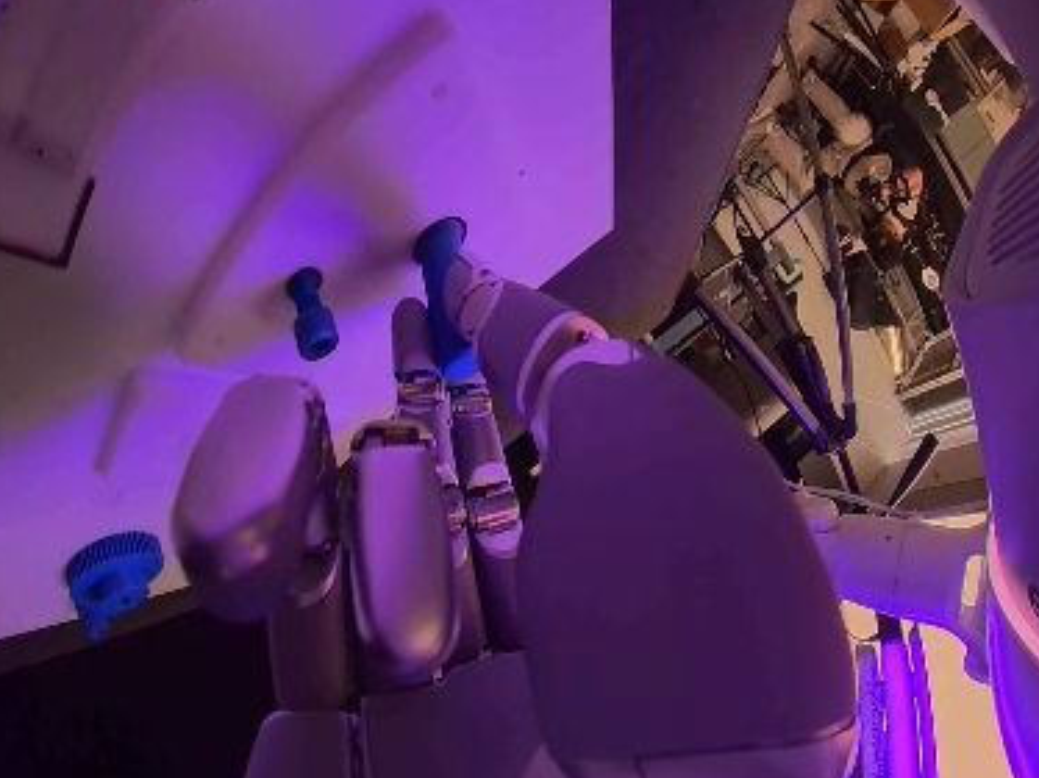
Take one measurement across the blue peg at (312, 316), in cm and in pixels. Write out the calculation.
Actual size: about 2.4 cm
Edge pixels: (304, 268), (321, 361)
Apparent size = sqrt((321 - 304)^2 + (361 - 268)^2) = 95 px
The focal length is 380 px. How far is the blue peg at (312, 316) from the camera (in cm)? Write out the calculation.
Depth = focal length * actual size / apparent size = 380 * 2.4 / 95 = 9.6 cm
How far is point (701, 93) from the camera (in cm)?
15.6
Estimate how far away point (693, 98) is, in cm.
15.7
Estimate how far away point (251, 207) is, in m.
0.07
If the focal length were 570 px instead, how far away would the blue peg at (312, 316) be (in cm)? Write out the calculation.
Depth = focal length * actual size / apparent size = 570 * 2.4 / 95 = 14.4 cm
